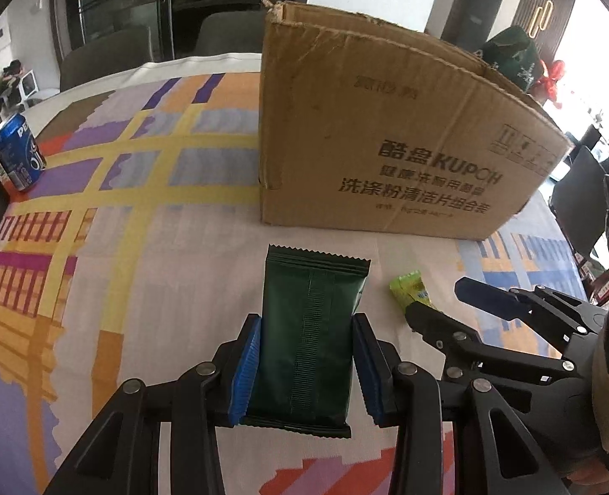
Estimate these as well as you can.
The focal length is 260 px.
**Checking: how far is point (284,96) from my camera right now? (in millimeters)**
104 mm

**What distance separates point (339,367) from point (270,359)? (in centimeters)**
3.0 cm

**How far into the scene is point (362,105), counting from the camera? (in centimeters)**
10.8 cm

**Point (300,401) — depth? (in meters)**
0.096 m

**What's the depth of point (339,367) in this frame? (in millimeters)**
103 mm

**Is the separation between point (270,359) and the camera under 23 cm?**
Yes

